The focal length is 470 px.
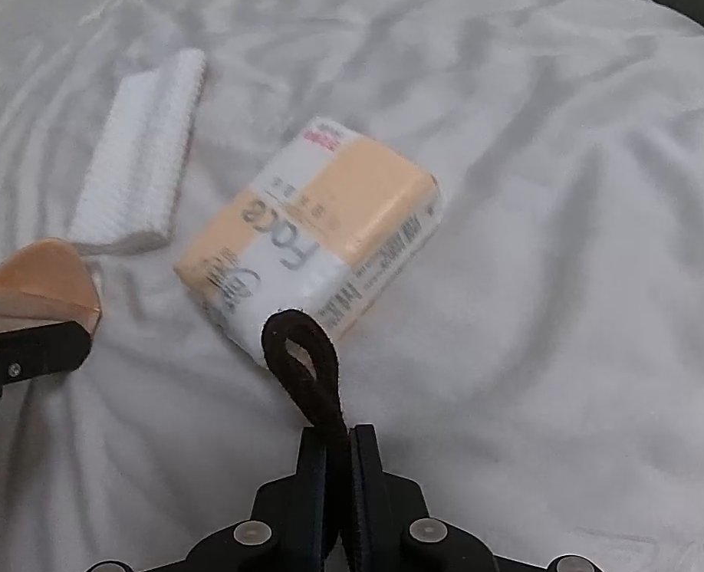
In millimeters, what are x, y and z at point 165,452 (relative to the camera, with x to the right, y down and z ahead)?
(-49, 43, 113)

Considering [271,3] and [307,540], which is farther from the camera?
[271,3]

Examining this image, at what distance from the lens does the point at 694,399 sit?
8.9 cm

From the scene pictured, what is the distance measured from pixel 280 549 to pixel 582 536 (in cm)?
6.5

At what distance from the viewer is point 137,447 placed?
0.12 meters

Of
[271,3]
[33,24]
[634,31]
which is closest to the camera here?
[634,31]

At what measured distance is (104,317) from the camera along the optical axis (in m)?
0.13

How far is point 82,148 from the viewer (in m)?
0.17

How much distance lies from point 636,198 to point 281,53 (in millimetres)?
130

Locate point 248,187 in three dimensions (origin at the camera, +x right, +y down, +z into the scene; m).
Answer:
(-0.028, -0.027, 0.126)

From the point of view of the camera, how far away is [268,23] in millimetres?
171

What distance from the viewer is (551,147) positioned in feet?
0.41

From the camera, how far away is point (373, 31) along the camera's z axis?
0.16m

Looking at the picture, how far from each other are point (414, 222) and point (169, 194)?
80mm

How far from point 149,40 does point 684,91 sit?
8.61 inches

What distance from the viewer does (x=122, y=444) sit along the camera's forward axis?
4.56 inches

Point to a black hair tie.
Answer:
(305, 367)

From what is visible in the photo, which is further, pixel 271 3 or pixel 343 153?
pixel 271 3
